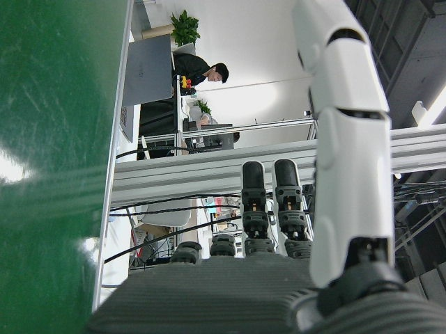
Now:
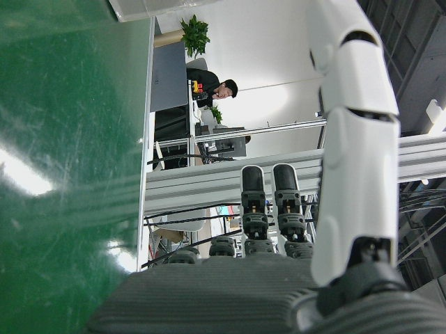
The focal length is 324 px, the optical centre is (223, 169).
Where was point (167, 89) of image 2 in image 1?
[151, 82]
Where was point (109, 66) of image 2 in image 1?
[73, 46]
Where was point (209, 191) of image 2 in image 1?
[184, 181]
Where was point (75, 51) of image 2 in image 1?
[30, 25]
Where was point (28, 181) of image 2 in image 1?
out of view
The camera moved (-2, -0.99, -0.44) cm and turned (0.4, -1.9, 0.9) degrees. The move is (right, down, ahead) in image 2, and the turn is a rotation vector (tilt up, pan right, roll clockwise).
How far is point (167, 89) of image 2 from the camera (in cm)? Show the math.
Match in image 1: (151, 82)
Lens distortion: small
Without the rotation = (151, 82) rotated by (-0.4, 1.9, -0.9) degrees = (161, 86)
Disparity in x = 161 − 167 = -6 px, too small to triangulate
Estimated depth ≈ 113.6 cm
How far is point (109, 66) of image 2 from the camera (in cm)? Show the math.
Match in image 1: (73, 46)
Lens distortion: small
Without the rotation = (73, 46) rotated by (-0.4, 1.9, -0.9) degrees = (84, 53)
Disparity in x = 84 − 109 = -25 px
Pixels from centre = 84 − 223 = -139 px
Depth = (focal length × move right − pixels from centre × move ahead) ÷ disparity = (324 × (-2) − (-139) × (-0.44)) ÷ (-25) = (-648 − 61.16) ÷ (-25) = -709.16 ÷ (-25) = 28.4 cm
